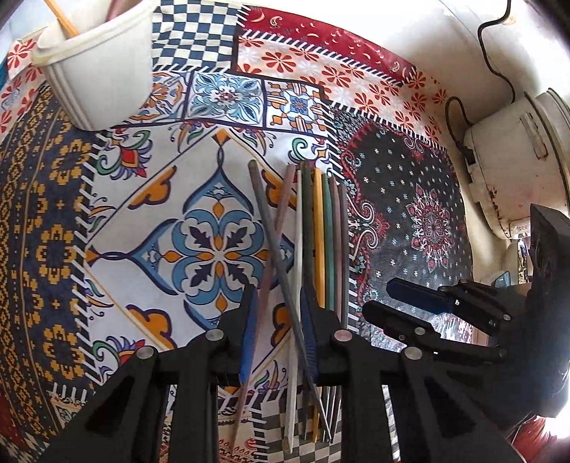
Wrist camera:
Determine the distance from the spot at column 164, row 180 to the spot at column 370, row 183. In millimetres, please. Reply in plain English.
Straight-line distance, the spot at column 164, row 180 to the spot at column 370, row 183: 178 millimeters.
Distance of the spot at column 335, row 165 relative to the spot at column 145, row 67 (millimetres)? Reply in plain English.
In the real scene, the spot at column 145, row 67 and the spot at column 335, row 165 are separated by 181 millimeters, point to point.
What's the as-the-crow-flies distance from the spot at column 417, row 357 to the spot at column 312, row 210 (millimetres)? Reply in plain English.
As the crow flies, the spot at column 417, row 357 to the spot at column 312, row 210 is 133 millimeters.
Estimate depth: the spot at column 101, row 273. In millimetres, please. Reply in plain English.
The camera is separated from the spot at column 101, row 273 by 114 millimeters.
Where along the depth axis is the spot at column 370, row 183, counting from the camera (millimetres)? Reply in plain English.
Seen from the camera, the spot at column 370, row 183 lies at a depth of 210 millimeters.
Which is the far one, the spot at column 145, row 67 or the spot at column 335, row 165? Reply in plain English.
Of the spot at column 145, row 67 and the spot at column 335, row 165, the one farther from the camera is the spot at column 335, row 165.
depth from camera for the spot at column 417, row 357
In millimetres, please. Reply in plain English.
The camera sees the spot at column 417, row 357 at a depth of 62 millimeters.
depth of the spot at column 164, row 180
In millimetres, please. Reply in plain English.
The z-distance from the camera to the spot at column 164, row 180 is 142 millimeters.
